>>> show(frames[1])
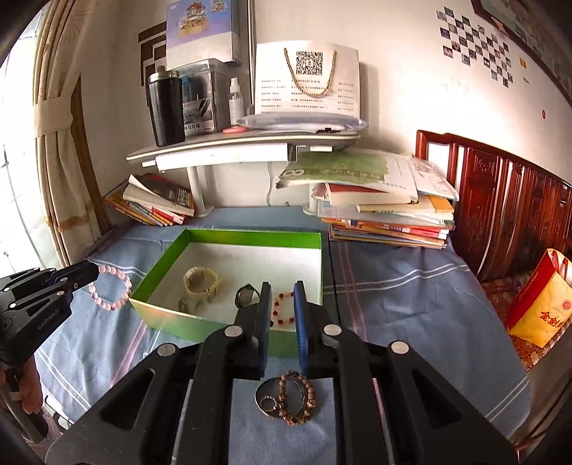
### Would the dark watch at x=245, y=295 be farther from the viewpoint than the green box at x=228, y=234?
No

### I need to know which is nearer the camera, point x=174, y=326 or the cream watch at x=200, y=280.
Point x=174, y=326

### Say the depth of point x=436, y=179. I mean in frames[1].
37.9 cm

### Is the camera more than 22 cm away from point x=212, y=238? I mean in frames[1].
Yes

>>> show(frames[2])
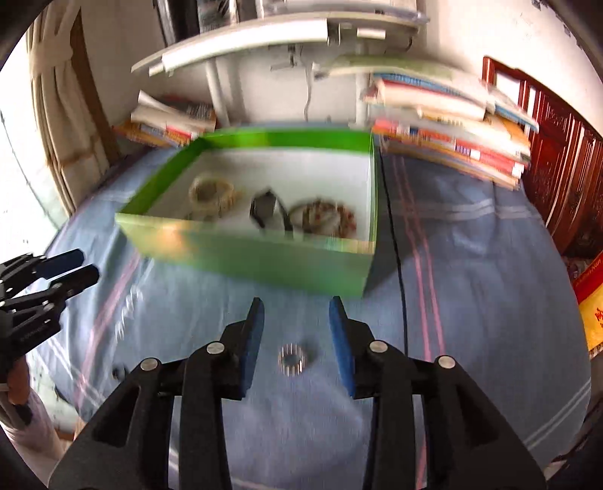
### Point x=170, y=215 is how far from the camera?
29.4 cm

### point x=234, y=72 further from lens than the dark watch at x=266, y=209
Yes

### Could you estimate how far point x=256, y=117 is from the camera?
57.0 cm

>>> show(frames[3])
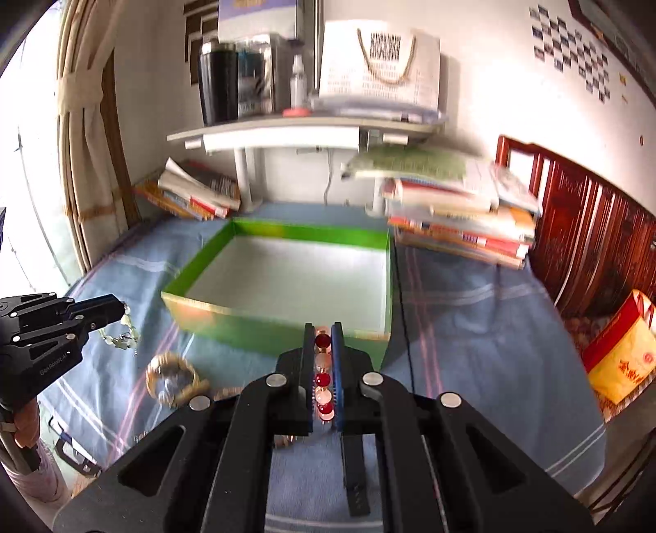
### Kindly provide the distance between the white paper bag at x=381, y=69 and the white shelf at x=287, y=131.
24.9 cm

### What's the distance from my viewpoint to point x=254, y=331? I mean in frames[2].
9.1 cm

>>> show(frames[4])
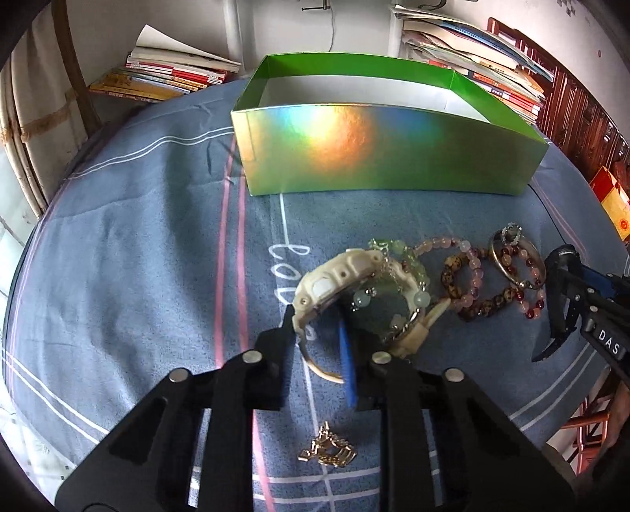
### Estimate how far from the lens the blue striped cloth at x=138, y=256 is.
15.4 cm

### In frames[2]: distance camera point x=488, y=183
28.0 cm

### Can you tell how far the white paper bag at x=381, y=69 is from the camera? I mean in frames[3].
36.6 cm

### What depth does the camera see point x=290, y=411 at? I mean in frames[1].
19.8 cm

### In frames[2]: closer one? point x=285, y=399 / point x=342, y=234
Point x=285, y=399

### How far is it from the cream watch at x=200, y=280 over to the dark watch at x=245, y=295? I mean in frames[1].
9.8 cm

